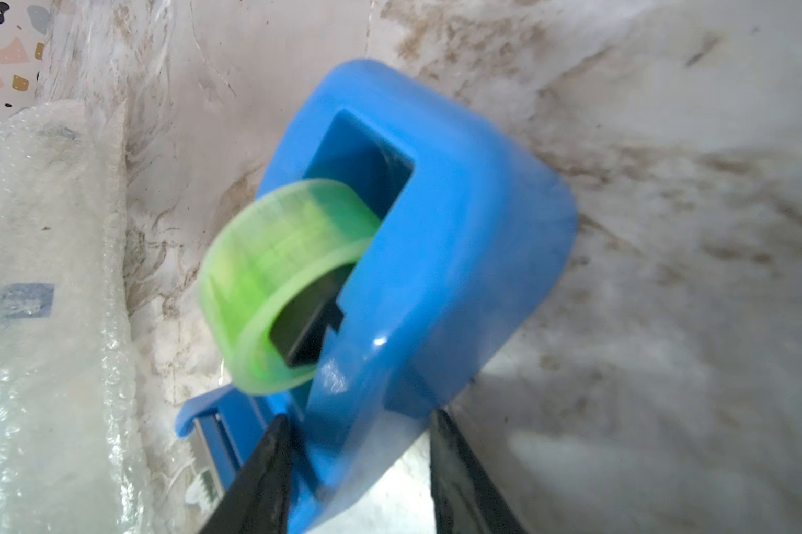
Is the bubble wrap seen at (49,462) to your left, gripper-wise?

yes

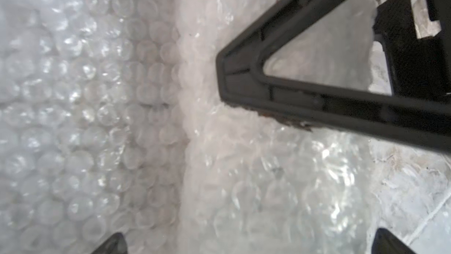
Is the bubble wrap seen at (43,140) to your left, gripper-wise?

yes

